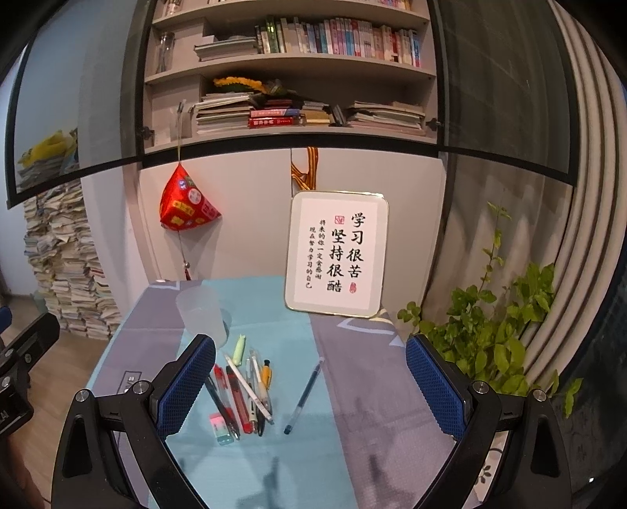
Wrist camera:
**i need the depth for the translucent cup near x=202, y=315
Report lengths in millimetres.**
343mm

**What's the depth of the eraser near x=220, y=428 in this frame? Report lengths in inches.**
9.7in

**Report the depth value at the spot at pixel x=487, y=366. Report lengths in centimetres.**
49.2cm

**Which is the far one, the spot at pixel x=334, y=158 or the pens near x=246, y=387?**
The spot at pixel x=334, y=158

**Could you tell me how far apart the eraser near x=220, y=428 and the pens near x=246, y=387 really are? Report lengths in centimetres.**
7.3cm

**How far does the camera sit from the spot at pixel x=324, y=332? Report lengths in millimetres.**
428mm

